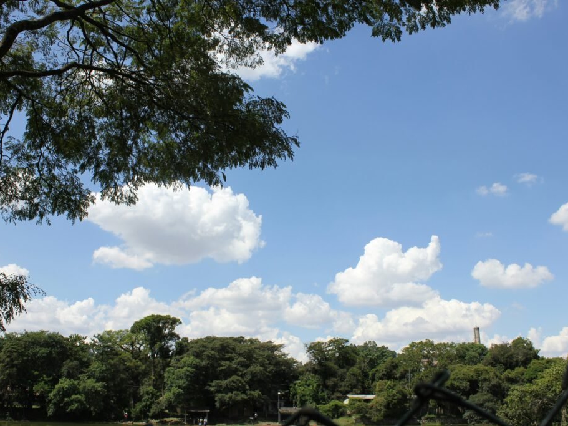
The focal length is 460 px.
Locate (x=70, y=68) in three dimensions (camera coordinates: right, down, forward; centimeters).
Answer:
(-285, -192, 603)

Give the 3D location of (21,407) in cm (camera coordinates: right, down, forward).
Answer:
(-2308, 1710, 3967)

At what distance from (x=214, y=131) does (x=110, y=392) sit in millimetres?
42358

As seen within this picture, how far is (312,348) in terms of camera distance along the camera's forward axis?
49614 millimetres

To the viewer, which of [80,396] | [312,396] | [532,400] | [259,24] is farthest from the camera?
[312,396]

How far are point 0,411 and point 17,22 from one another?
44404 millimetres

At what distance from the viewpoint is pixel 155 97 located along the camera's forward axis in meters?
6.11

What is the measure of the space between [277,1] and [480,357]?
2723 inches

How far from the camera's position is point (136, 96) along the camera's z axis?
624 centimetres

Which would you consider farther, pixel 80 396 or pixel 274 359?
pixel 274 359

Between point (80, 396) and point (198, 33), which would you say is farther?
point (80, 396)

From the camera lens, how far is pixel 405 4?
5898 millimetres

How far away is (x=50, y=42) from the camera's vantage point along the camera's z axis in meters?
6.87

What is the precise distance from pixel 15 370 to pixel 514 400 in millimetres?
36198

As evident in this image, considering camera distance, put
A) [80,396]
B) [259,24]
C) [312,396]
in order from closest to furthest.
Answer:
[259,24] → [80,396] → [312,396]

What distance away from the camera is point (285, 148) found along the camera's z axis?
19.5 ft

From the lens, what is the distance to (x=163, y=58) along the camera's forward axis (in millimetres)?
5927

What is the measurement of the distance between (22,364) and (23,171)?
3772cm

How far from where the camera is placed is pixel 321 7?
19.5ft

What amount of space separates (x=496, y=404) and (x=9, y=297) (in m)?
40.5

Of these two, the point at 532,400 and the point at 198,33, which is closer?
the point at 198,33

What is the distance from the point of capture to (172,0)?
20.6 ft

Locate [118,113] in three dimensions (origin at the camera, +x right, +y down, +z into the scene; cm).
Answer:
(-242, -144, 659)
